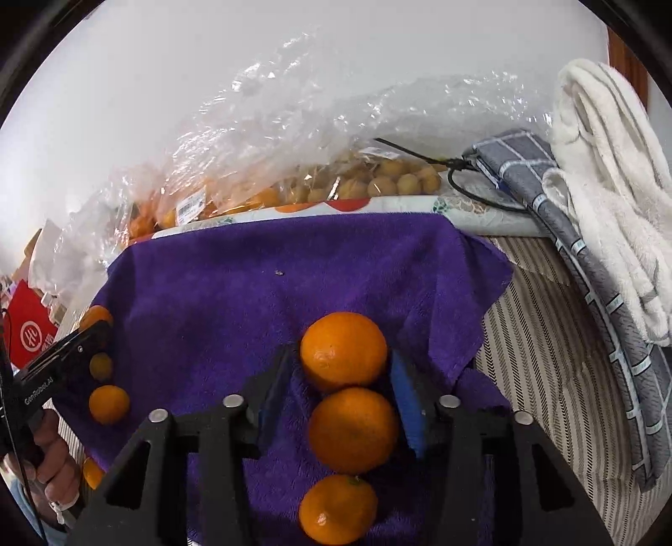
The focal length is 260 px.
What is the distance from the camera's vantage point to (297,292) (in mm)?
175

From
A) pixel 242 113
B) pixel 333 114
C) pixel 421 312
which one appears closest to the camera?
pixel 421 312

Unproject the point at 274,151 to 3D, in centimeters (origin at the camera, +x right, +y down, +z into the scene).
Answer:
(-6.8, -13.6, 23.1)

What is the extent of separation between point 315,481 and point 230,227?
188mm

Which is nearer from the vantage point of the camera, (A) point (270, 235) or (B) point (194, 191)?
(A) point (270, 235)

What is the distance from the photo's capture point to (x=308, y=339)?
0.370 ft

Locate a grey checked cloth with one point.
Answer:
(588, 273)

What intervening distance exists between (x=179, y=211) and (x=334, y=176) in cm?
19.7

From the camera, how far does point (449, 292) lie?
0.124 meters

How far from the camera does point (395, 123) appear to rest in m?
0.179

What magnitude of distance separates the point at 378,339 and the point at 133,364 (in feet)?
0.670

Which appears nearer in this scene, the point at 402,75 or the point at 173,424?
the point at 173,424

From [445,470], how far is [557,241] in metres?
0.165

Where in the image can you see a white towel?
(608, 189)

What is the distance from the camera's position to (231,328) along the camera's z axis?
0.168m

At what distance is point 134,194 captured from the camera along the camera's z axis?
259mm

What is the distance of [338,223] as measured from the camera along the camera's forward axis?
171 millimetres

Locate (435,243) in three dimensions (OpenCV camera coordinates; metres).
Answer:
(0.057, -0.026, 0.149)

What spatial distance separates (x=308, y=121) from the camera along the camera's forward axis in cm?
21.3
